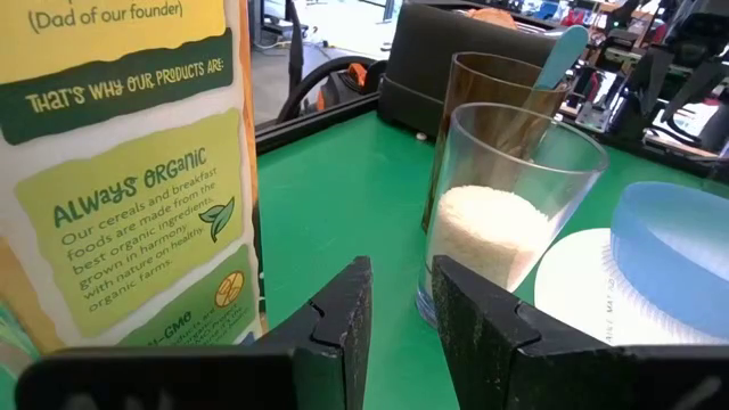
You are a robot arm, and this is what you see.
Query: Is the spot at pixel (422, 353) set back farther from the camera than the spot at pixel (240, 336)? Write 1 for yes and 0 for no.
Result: 1
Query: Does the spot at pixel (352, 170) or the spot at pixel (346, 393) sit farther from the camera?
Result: spot at pixel (352, 170)
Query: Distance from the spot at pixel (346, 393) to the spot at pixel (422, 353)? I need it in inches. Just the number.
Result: 8
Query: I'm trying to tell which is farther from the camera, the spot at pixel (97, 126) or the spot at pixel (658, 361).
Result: spot at pixel (97, 126)
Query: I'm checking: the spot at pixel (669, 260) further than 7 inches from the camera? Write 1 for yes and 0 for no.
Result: 1
